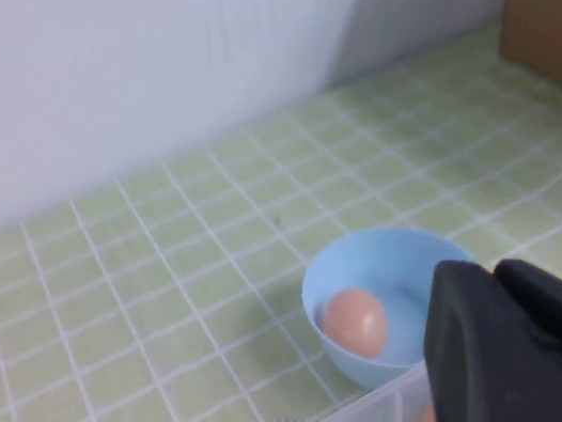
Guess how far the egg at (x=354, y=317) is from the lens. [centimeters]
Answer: 42.6 cm
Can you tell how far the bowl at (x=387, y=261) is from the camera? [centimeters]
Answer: 47.5 cm
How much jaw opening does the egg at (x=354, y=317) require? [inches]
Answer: 1.7 in
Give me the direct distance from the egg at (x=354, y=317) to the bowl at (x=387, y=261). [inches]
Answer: 2.6 in
